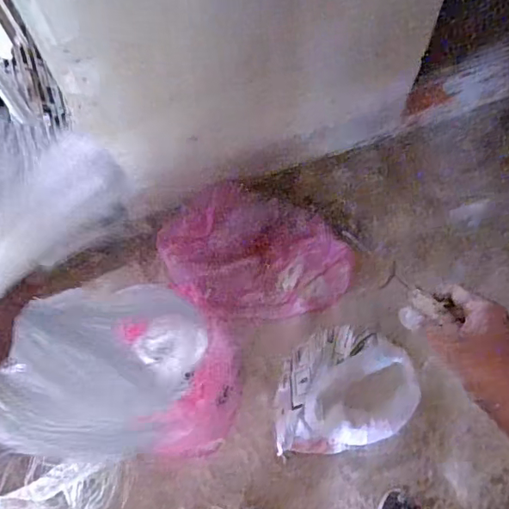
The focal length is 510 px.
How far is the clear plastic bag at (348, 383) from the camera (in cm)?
136.7
